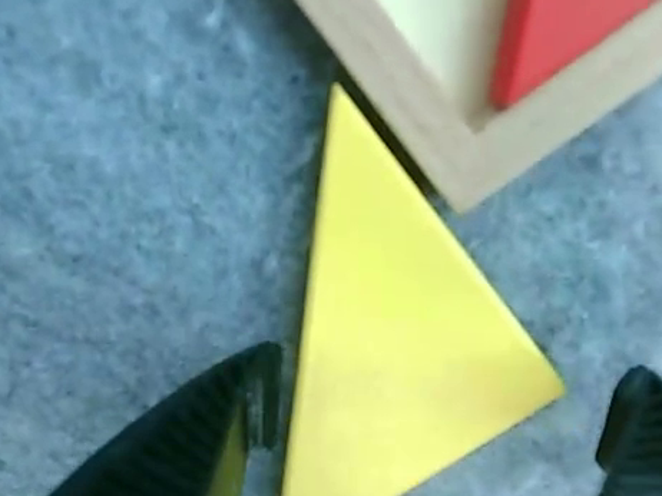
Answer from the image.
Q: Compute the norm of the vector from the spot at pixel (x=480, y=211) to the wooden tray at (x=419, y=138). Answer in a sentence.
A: The wooden tray at (x=419, y=138) lies at a distance from the spot at pixel (x=480, y=211) of about 2.1 centimeters.
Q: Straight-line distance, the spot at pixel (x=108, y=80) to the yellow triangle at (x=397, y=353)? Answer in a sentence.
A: The straight-line distance between the spot at pixel (x=108, y=80) and the yellow triangle at (x=397, y=353) is 6.7 centimeters.
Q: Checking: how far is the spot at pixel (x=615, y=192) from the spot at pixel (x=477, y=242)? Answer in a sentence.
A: The spot at pixel (x=615, y=192) and the spot at pixel (x=477, y=242) sit about 2.4 centimeters from each other.
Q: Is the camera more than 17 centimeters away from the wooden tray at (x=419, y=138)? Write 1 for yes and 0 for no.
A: 0
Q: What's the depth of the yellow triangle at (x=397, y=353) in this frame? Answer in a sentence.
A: The distance from the camera to the yellow triangle at (x=397, y=353) comes out to 11.4 centimeters.
